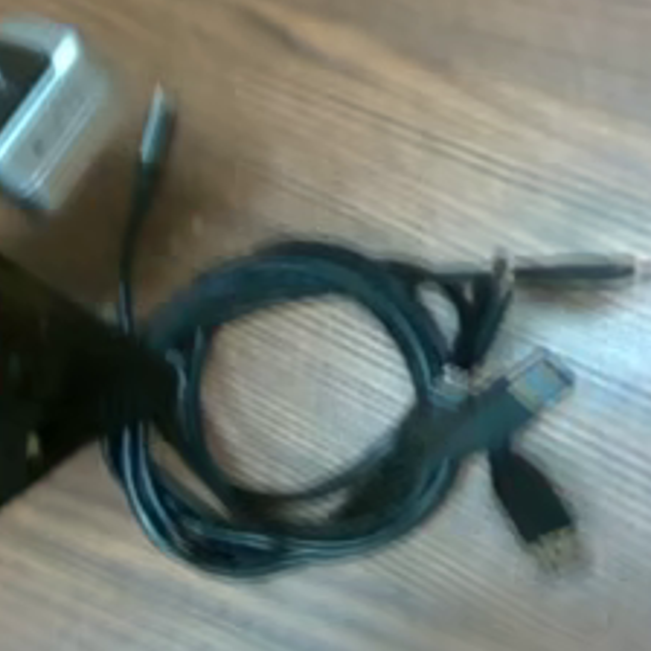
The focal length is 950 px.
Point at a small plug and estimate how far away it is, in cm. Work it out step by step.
Position in the image: (530, 498)
Opposite edges: (501, 445), (569, 570)
Size in the image = sqrt((569 - 501)**2 + (570 - 445)**2) = 142 px
Actual size ~ 4.2 cm
Distance from the camera = focal length * actual size / size in the image = 950 * 4.2 / 142 = 28.1 cm
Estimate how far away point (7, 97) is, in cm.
22.5
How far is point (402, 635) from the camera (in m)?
0.297
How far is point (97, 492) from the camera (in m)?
0.336
